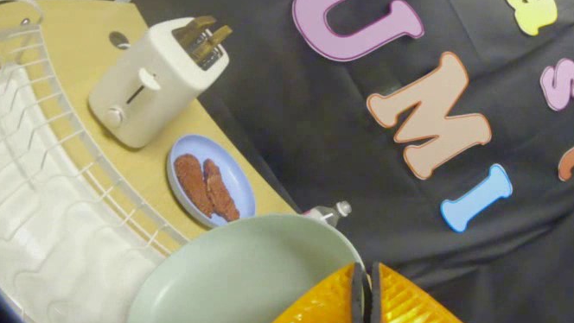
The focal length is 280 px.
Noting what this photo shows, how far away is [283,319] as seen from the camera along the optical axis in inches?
3.58

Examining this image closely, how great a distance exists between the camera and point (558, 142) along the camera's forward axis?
2.377 ft

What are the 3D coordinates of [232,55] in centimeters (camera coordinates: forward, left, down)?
(71.4, 16.3, -31.9)

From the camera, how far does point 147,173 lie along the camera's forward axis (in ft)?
1.454

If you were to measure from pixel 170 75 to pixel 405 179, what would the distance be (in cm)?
73.2

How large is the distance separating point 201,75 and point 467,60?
2.391 ft

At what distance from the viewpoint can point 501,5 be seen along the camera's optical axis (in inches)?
22.39

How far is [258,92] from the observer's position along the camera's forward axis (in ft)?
2.459

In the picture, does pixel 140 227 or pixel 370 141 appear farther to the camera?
pixel 370 141

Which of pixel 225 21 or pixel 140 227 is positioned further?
pixel 225 21

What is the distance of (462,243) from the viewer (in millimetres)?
894

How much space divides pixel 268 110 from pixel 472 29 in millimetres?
664

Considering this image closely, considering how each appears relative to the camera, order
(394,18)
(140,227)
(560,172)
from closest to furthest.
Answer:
(140,227) < (394,18) < (560,172)

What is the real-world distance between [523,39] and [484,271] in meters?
1.112

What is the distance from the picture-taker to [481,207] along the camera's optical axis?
2.754 feet

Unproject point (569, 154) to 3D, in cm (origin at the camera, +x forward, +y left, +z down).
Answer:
(73.7, -114.5, -2.5)

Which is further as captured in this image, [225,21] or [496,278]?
[496,278]

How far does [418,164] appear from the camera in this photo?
31.38 inches

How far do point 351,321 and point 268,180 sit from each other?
77.3 centimetres

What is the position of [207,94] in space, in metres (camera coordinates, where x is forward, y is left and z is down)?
(0.762, 0.232, -0.208)

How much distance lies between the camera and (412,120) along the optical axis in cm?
74.4

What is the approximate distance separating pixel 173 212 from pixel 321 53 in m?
0.560

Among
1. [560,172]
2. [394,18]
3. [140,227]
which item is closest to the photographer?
[140,227]
